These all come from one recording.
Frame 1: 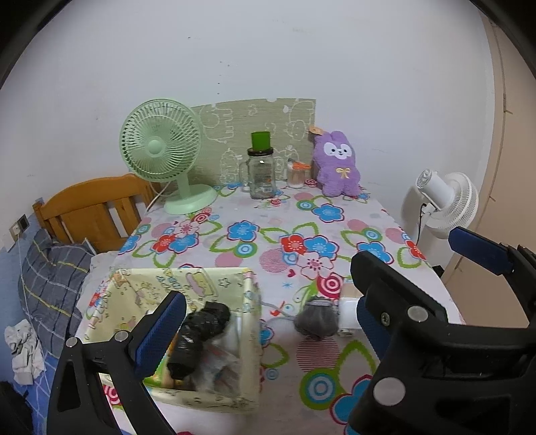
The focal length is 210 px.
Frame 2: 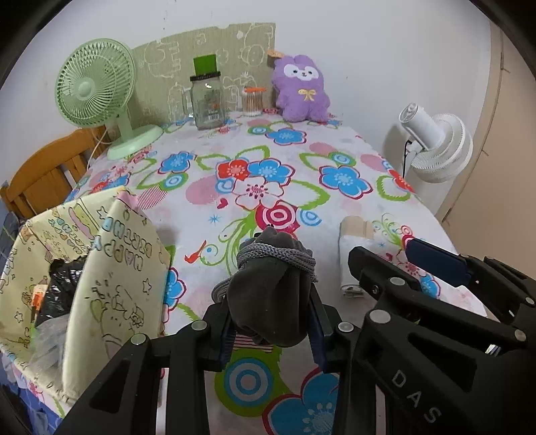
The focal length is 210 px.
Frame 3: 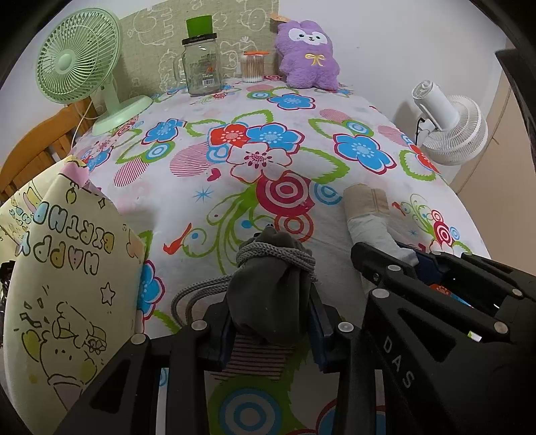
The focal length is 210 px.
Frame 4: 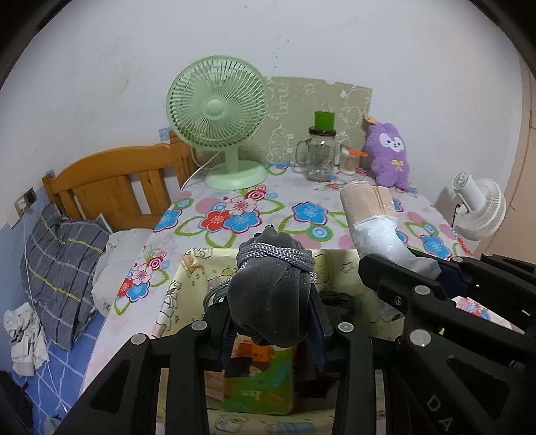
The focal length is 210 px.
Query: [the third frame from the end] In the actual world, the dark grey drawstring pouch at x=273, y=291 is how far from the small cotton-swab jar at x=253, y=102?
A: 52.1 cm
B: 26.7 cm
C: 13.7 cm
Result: A
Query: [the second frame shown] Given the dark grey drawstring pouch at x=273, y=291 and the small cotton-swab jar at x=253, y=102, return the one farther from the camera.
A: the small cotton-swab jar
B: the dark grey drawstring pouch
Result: A
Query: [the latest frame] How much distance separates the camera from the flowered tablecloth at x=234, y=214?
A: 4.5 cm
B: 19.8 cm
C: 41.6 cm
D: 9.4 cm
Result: C
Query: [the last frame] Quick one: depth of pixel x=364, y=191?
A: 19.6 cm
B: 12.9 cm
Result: B
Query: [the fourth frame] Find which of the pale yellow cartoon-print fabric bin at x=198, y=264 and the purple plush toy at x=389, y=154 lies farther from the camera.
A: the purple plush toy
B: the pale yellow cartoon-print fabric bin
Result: A
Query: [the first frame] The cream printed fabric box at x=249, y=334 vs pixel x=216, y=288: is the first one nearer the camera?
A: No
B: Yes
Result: B
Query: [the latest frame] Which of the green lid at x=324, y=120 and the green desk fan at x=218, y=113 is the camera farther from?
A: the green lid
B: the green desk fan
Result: A
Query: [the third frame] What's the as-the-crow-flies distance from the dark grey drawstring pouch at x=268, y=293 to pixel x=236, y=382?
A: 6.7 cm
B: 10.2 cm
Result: A
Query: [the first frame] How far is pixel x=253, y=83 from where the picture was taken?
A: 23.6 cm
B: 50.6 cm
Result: B
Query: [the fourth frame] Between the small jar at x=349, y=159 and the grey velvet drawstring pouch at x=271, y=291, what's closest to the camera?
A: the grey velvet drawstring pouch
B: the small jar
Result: A
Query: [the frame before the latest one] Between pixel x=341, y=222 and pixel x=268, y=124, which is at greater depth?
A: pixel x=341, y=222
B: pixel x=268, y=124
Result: B
